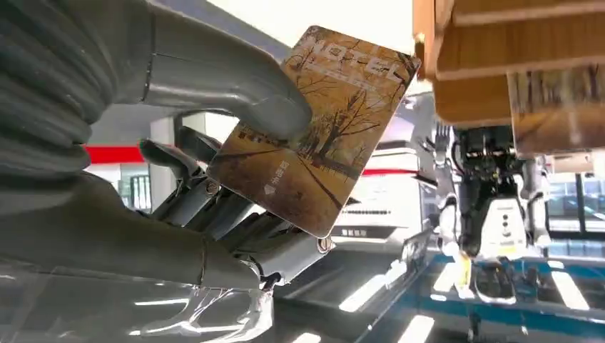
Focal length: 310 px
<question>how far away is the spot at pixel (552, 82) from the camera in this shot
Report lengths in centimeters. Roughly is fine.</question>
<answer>16 cm.</answer>
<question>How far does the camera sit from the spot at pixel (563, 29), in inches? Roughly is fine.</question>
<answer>6 in.</answer>
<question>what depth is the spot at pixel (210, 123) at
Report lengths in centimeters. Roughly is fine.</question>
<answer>348 cm.</answer>
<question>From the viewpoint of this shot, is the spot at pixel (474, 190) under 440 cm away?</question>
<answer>Yes.</answer>
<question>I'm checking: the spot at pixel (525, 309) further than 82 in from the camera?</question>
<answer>Yes.</answer>
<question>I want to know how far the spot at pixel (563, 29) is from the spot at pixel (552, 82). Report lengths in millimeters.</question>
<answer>31 mm.</answer>
